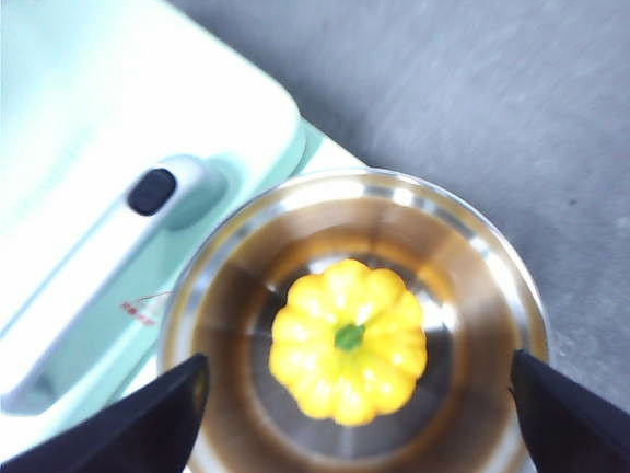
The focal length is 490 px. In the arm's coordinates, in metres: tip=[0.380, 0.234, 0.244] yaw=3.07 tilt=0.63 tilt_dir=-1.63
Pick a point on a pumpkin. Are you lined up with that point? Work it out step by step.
Pumpkin: pixel (349, 342)
Where the gripper would land if it went straight down: (360, 374)
Offset right in the picture: about -0.005 m
Offset up in the picture: about 0.015 m
Picture right, in the arm's axes = (cos(yaw), sin(yaw)) = (cos(3.07), sin(3.07)) = (-0.997, 0.072)
Picture up, in the arm's axes = (-sin(yaw), cos(yaw)) = (-0.072, -0.997)
Move = offset right * picture right + offset up * picture up = -0.005 * (-0.997, 0.072) + 0.015 * (-0.072, -0.997) = (0.004, -0.015) m
New position = tip + move = (0.380, 0.234) + (0.004, -0.015) = (0.384, 0.219) m
Distance to move = sqrt(0.004^2 + (-0.015)^2) = 0.016 m
Lined up (within 0.02 m)? 0.016 < 0.02, so yes
